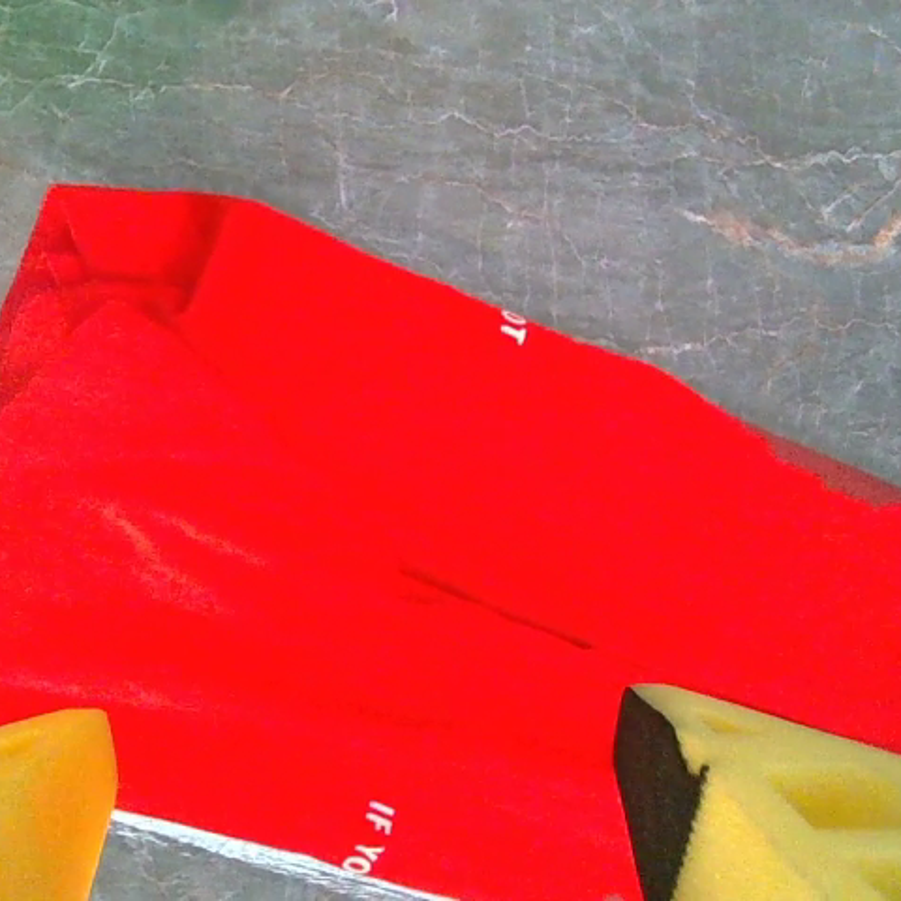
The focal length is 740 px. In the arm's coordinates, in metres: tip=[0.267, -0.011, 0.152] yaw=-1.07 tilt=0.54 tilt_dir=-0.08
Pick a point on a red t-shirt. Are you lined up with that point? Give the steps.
Red t-shirt: pixel (325, 545)
Where the gripper would land: (233, 575)
Gap right in the picture ≈ 0.028 m
Gap up in the picture ≈ 0.007 m
Picture right, in the arm's axes = (cos(yaw), sin(yaw)) = (cos(-1.07), sin(-1.07)) = (0.480, -0.877)
Picture up, in the arm's axes = (-sin(yaw), cos(yaw)) = (0.877, 0.480)
Move = gap right × picture right + gap up × picture up = 0.028 × (0.480, -0.877) + 0.007 × (0.877, 0.480) = (0.020, -0.021) m
Target = tip + move = (0.267, -0.011) + (0.020, -0.021) = (0.287, -0.032) m
Distance to move = √(0.020² + (-0.021)²) = 0.029 m
Lined up (within 0.02 m)? 0.029 ≥ 0.02, so no
